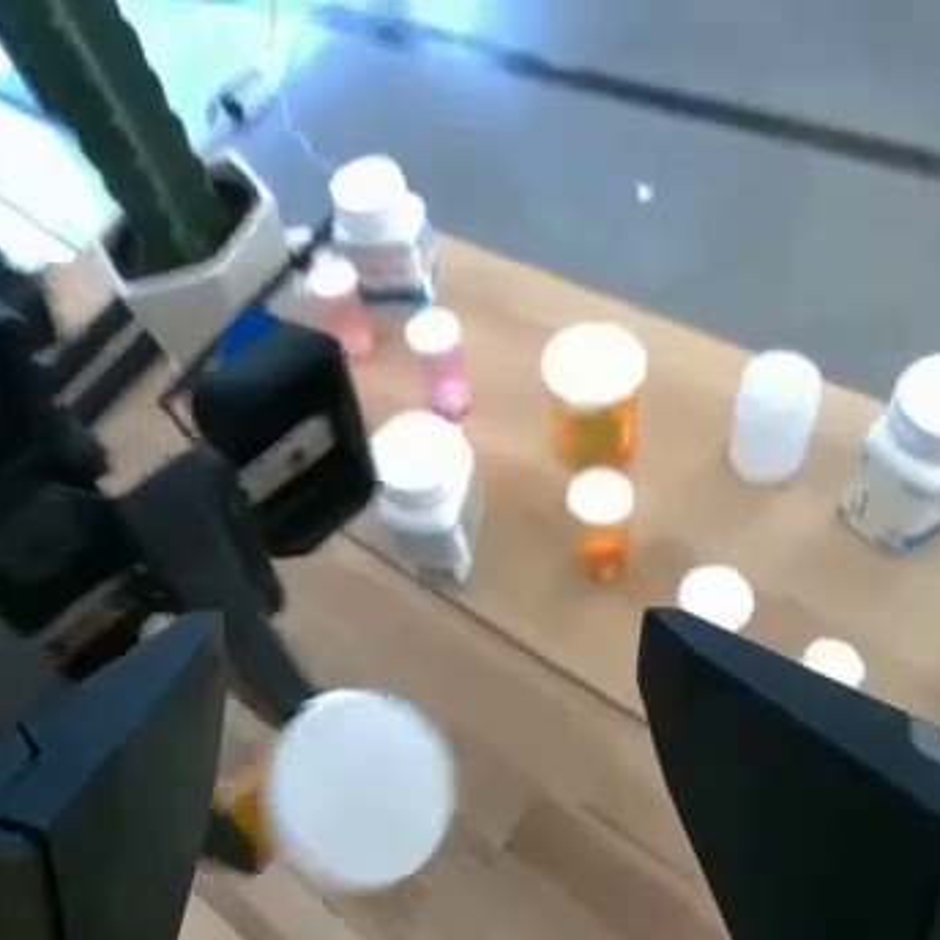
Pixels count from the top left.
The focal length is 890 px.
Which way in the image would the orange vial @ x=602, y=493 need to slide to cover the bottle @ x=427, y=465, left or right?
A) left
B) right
A
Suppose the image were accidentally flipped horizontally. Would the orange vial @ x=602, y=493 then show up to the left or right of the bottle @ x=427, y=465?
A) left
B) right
A
